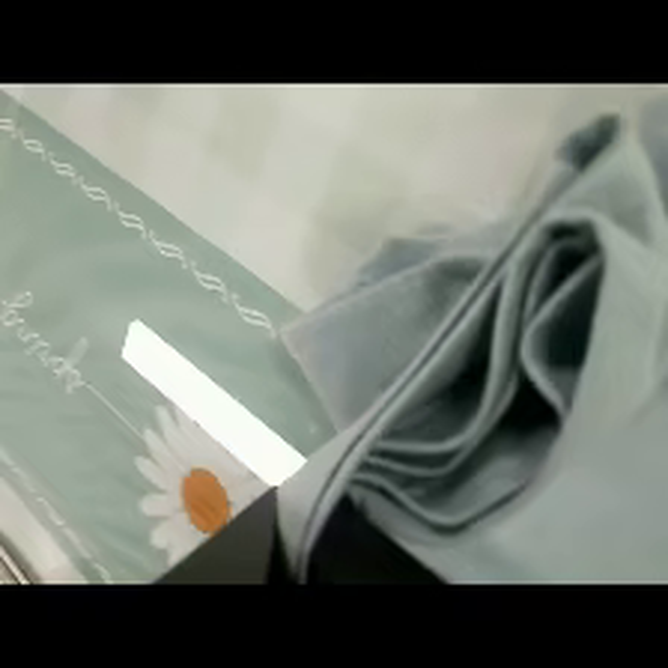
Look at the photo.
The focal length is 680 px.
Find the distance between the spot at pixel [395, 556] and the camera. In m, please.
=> 0.144 m.
